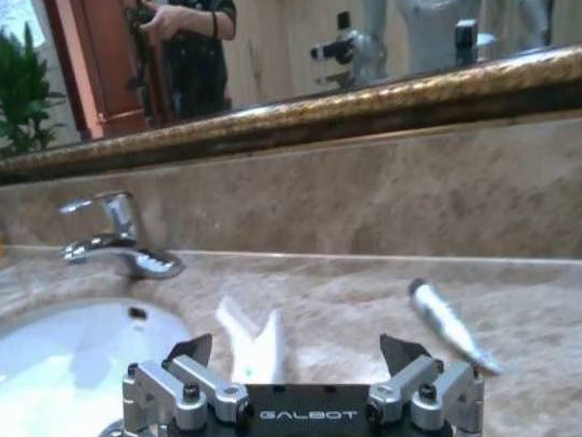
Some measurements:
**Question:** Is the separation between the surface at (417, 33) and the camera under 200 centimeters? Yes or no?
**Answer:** yes

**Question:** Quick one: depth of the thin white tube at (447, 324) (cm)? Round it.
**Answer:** 34

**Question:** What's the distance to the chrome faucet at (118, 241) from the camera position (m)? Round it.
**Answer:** 0.55

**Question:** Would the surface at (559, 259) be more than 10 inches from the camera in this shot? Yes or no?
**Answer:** yes

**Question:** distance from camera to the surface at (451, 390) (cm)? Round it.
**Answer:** 14

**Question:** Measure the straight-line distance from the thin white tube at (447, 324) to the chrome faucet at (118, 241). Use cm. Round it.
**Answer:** 48

